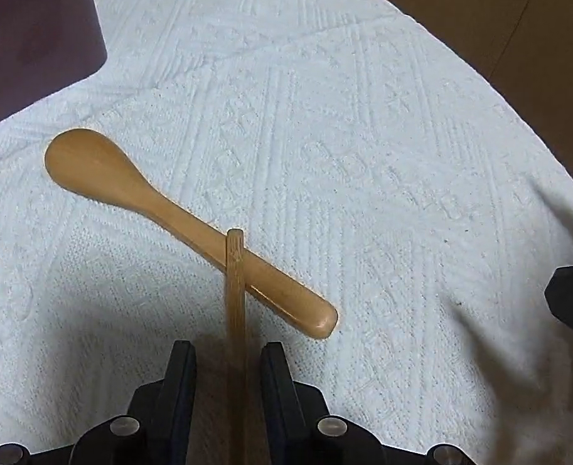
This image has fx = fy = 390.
Work out how far the point at column 289, row 420 is from the camera's viewpoint. Measure in cm. Format: JSON
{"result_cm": 8.2}
Checking: how far is the point at column 280, row 12 from my camera right now? Measure in cm. Format: JSON
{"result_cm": 21.1}
How far away from the viewer does the point at column 105, row 317 sit? Measure in cm. Format: JSON
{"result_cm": 12.1}
